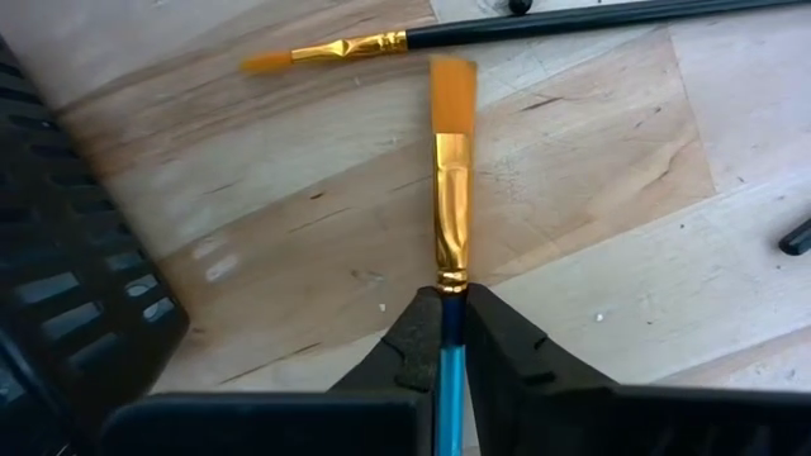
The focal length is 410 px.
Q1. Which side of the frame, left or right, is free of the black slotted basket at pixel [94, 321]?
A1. right

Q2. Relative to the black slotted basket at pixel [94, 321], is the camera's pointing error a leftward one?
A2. no

